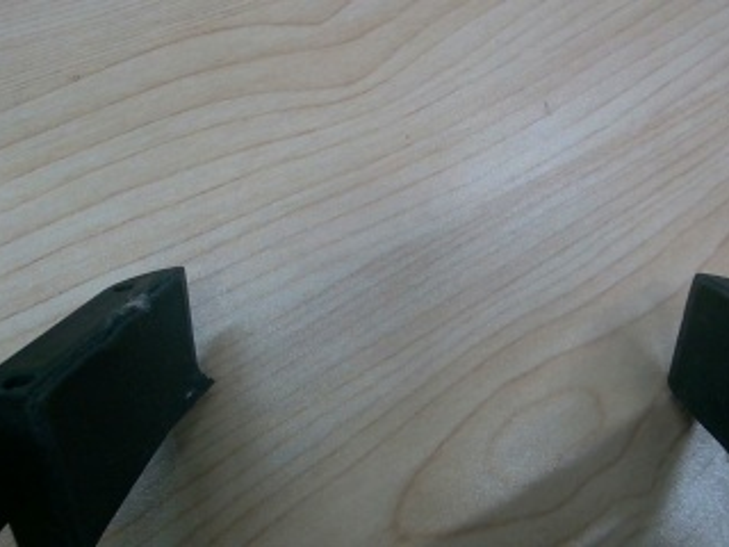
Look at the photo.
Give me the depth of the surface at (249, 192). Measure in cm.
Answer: 11.4 cm
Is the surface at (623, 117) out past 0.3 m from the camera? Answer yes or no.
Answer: No
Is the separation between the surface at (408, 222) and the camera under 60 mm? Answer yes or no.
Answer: No
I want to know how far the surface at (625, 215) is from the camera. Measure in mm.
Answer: 108 mm
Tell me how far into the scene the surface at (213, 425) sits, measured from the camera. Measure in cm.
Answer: 9.3 cm
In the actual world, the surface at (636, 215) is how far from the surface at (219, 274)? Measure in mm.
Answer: 93 mm
